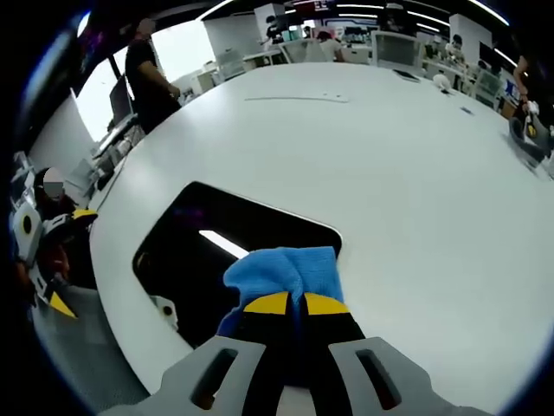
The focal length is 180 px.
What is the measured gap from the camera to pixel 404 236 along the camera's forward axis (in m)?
0.148

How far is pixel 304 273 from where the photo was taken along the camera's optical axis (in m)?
0.121

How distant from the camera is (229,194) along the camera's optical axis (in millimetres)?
211

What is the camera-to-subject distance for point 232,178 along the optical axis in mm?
238

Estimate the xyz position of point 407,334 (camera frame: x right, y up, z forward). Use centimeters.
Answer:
(9.3, -9.7, 9.7)

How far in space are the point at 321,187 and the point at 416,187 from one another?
116 millimetres

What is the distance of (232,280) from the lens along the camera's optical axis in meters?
0.122

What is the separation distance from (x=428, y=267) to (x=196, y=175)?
1.062ft

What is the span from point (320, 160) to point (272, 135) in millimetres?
109

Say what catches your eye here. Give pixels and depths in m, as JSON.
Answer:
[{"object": "blue cloth", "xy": [290, 271], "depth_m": 0.121}]

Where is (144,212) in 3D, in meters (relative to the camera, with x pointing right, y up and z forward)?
(-0.244, -0.002, 0.241)

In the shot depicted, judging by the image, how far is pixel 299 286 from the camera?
11.3 cm

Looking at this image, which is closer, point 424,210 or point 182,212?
point 424,210

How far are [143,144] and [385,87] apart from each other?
853 mm

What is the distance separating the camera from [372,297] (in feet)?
0.406

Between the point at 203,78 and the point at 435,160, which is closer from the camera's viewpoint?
the point at 435,160

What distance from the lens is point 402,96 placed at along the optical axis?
34.5 centimetres

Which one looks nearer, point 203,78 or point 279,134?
point 279,134
